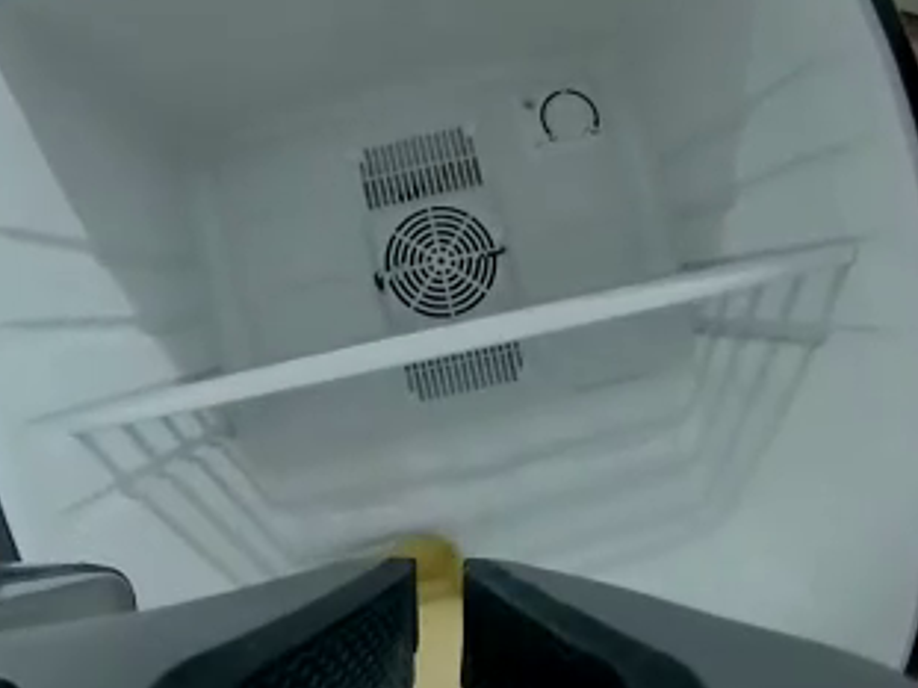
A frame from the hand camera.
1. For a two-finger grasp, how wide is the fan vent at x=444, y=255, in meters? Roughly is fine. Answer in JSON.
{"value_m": 0.08}
